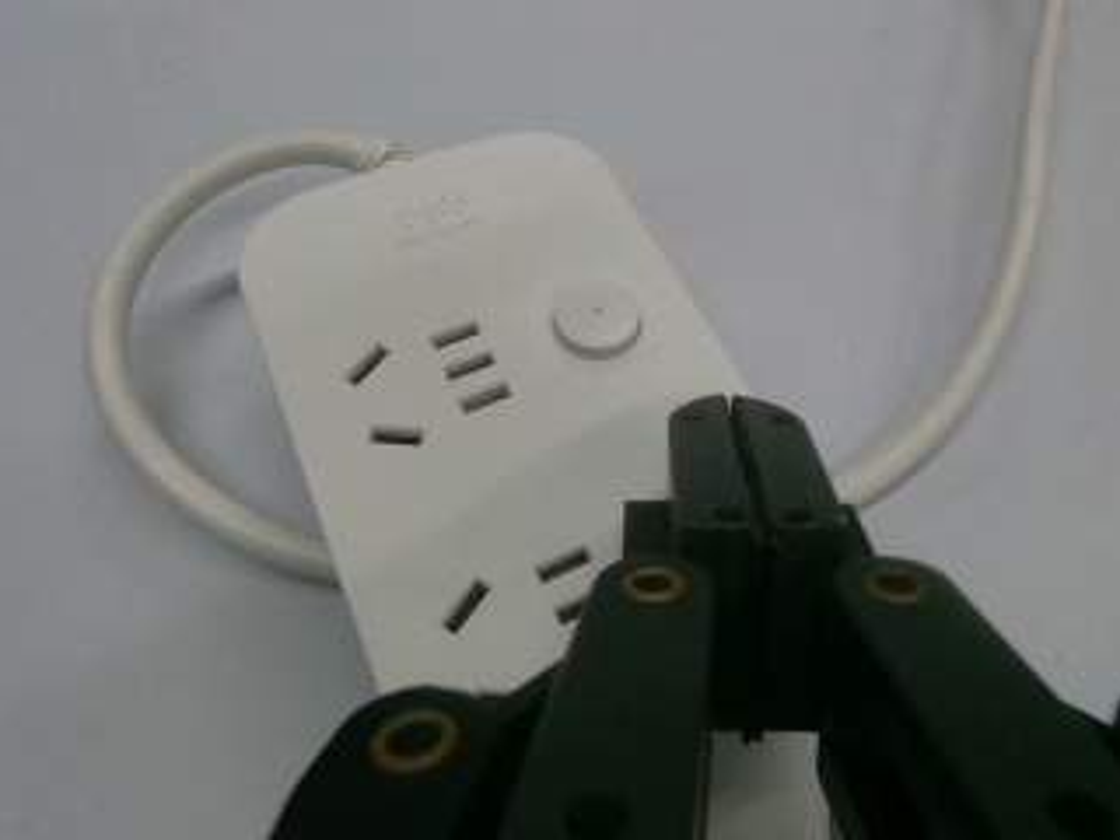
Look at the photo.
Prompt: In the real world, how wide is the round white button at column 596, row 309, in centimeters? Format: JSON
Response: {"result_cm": 1.4}

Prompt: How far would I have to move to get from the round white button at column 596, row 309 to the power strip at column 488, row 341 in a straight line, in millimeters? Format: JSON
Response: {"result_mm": 18}

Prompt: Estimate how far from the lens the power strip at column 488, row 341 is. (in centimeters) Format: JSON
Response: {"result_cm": 12.2}

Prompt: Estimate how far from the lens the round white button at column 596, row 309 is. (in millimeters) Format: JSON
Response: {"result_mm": 125}

